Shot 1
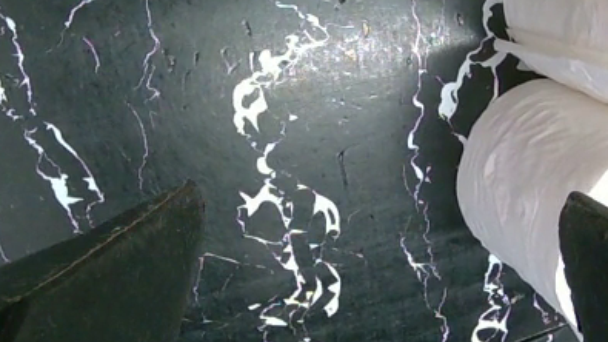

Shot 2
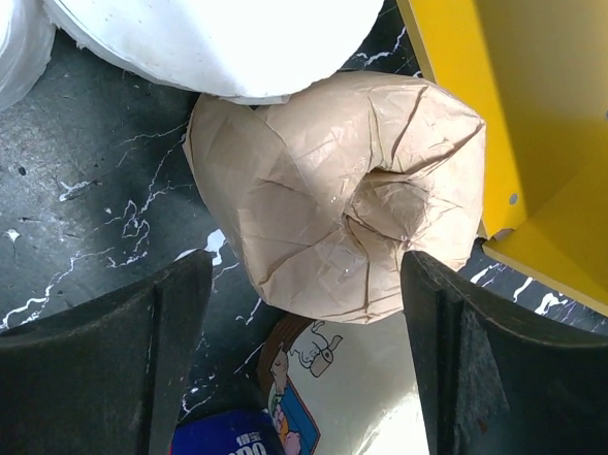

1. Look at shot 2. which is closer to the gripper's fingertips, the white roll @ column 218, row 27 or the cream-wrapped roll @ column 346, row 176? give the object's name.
cream-wrapped roll
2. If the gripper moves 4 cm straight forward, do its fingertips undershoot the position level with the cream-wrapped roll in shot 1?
Yes
